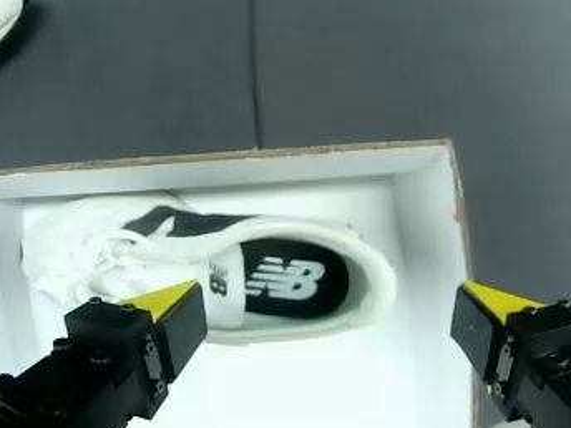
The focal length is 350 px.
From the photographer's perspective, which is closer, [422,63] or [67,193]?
[67,193]

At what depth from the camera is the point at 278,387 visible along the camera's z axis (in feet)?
0.95

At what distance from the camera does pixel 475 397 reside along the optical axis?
20.6 centimetres

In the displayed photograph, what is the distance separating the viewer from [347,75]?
0.32 metres

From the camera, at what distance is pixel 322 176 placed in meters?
0.26

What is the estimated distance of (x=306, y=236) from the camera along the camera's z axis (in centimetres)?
21.6

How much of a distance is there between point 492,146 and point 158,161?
0.33 meters

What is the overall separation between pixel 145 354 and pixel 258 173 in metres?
0.17

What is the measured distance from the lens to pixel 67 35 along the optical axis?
299 millimetres

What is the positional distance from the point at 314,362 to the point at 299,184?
0.16m

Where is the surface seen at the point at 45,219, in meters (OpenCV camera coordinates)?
(-0.198, 0.014, 0.241)

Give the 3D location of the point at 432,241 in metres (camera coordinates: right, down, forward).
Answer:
(0.109, 0.023, 0.248)

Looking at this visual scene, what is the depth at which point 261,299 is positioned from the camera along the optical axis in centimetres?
25.6

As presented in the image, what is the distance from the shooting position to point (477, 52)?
13.24 inches

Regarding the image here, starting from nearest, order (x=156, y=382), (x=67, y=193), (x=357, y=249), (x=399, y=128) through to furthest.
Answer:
(x=156, y=382)
(x=357, y=249)
(x=67, y=193)
(x=399, y=128)

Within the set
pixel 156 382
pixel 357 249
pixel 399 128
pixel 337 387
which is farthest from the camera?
pixel 399 128

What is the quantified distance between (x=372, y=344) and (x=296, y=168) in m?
0.18

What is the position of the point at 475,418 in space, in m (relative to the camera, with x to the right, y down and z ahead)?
(0.132, 0.163, 0.204)

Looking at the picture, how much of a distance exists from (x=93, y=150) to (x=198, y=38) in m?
0.15

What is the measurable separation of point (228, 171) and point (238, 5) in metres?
0.21

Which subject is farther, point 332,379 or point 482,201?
point 482,201

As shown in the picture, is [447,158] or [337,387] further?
[337,387]

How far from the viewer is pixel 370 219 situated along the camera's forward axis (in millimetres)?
307
